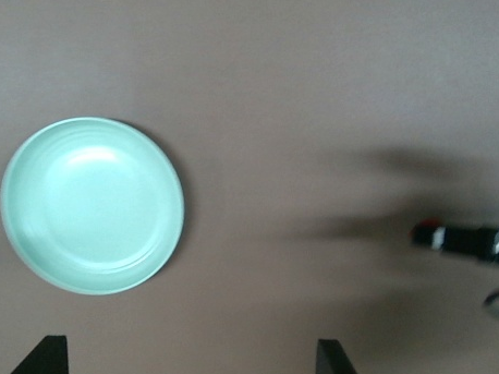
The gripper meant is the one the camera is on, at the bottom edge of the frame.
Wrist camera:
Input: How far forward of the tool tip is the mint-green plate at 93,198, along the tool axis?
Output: 32.0 centimetres
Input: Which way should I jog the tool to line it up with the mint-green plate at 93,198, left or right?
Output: Left
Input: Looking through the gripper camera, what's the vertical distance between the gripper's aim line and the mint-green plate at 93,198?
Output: 3.9 centimetres up
